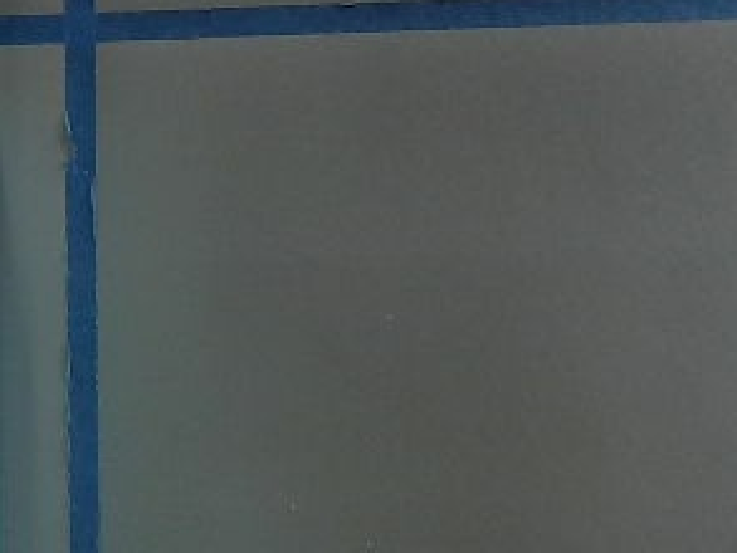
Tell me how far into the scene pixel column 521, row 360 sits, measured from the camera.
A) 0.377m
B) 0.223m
A
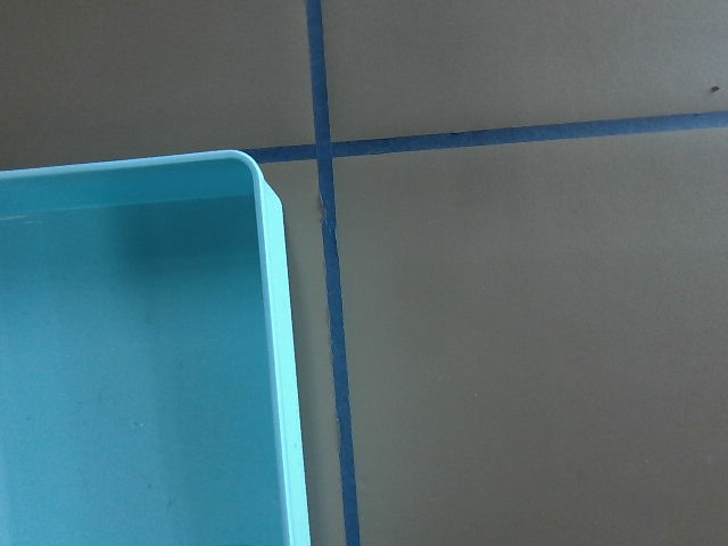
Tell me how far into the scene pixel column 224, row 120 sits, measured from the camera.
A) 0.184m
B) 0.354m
B
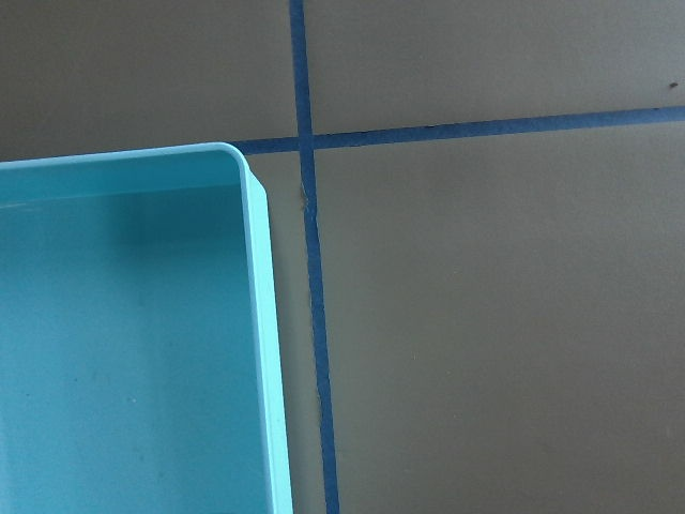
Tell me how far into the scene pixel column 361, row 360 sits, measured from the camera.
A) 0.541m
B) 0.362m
B
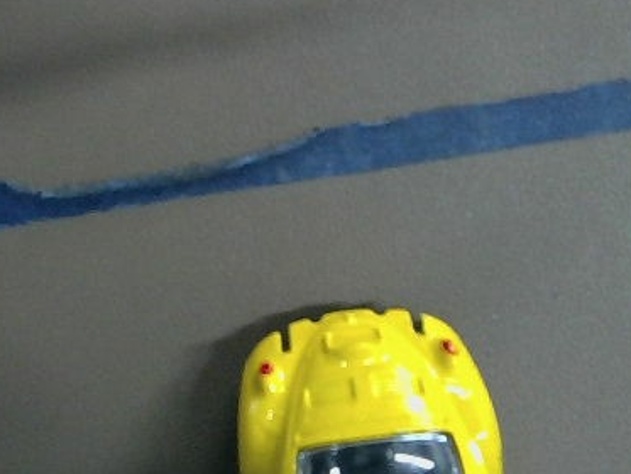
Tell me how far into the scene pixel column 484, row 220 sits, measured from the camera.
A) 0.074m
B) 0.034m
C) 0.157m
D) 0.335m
C
